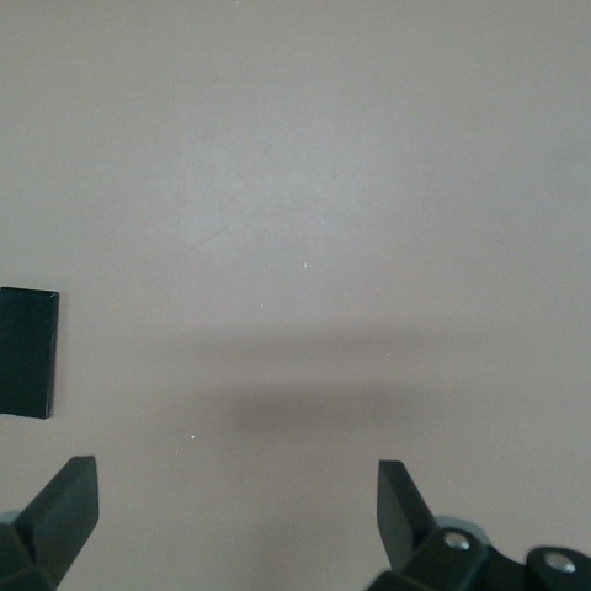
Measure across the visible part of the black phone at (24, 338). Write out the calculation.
Actual size ≈ 15.4 cm
Endpoints: (20, 415), (28, 290)
Size in the image = √((28 − 20)² + (415 − 290)²) = 125 px
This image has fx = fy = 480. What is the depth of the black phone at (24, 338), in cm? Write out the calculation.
Depth = focal length × actual size / size in the image = 480 × 15.4 / 125 = 59.1 cm
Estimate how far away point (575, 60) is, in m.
0.534
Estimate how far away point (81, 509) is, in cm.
14.0
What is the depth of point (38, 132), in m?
0.556
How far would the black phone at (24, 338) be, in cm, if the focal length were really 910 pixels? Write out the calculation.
Depth = focal length × actual size / size in the image = 910 × 15.4 / 125 = 112.1 cm
